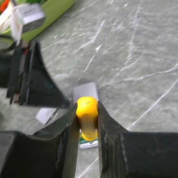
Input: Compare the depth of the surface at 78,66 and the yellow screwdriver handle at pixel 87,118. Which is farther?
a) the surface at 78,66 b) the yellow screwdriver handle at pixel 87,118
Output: a
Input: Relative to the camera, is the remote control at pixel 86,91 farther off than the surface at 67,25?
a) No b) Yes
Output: a
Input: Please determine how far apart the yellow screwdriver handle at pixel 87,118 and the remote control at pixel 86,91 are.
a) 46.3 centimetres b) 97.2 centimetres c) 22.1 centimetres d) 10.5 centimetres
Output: c
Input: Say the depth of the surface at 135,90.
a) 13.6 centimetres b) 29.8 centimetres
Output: b
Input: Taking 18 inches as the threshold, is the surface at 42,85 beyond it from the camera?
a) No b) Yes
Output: a
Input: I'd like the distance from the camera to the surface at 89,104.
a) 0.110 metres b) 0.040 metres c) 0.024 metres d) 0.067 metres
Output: a
